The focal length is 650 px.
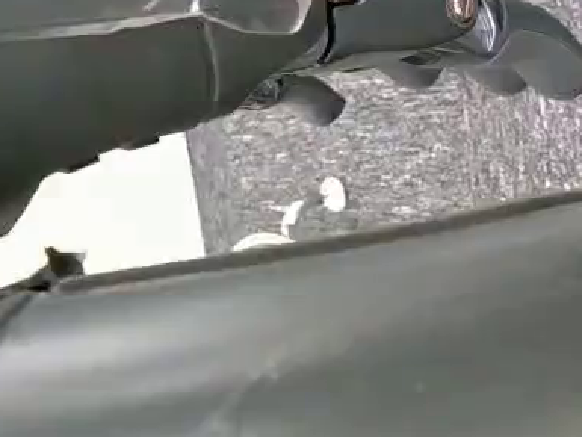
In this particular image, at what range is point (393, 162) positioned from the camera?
0.737 meters

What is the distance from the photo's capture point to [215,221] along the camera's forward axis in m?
1.036

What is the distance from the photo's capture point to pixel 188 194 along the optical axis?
3.523 feet

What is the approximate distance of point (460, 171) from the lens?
2.199ft
